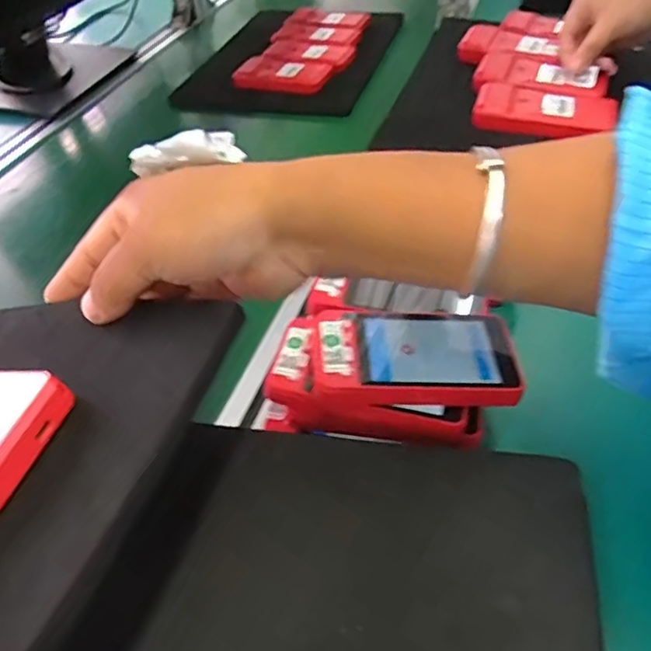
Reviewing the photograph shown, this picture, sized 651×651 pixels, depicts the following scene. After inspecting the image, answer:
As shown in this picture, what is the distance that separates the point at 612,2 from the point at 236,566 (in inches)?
23.87

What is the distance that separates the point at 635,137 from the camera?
225 millimetres

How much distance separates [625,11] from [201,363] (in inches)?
22.72

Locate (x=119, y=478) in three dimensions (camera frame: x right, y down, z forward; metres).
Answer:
(-0.075, 0.055, 0.220)

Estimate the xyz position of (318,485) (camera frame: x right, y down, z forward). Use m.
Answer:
(-0.004, 0.083, 0.314)

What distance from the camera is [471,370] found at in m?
0.350

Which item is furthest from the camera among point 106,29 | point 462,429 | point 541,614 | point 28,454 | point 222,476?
point 106,29

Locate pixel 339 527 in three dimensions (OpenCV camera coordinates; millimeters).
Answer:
(7, 102, 304)

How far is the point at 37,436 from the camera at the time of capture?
236 millimetres

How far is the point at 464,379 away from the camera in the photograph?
346mm

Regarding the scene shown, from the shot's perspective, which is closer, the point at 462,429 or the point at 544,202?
the point at 544,202

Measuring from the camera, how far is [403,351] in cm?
35.9

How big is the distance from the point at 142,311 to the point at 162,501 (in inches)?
3.70

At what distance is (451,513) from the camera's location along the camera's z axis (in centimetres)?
29.9

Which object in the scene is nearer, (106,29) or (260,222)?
(260,222)

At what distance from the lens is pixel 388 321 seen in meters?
0.372

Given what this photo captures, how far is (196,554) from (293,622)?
55mm

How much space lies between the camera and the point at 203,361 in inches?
9.89

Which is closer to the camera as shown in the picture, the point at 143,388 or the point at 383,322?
the point at 143,388

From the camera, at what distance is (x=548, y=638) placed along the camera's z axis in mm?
268

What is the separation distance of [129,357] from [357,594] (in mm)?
153

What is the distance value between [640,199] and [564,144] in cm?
5.1

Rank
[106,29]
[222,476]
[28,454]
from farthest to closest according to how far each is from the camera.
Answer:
[106,29] → [222,476] → [28,454]
